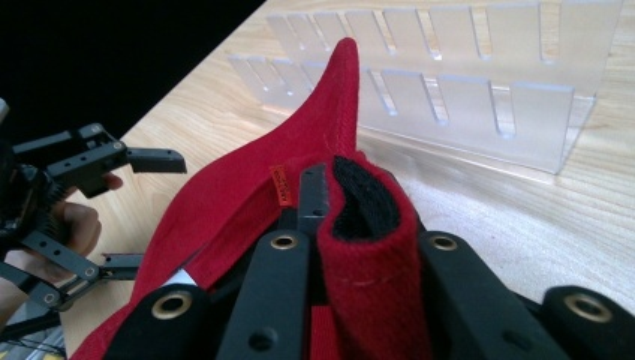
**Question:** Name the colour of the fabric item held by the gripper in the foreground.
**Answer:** The fabric item is red.

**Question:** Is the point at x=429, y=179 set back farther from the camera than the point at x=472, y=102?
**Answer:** Yes

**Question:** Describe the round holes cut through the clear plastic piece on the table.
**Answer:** The openings in the clear plastic piece are long narrow slots, not round holes.

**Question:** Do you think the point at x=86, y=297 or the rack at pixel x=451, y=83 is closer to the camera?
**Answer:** Going with the rack at pixel x=451, y=83.

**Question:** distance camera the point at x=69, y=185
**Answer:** 22.0 centimetres or so.

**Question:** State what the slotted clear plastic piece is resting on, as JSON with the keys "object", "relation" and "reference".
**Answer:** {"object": "slotted clear plastic piece", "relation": "on", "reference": "wooden table"}

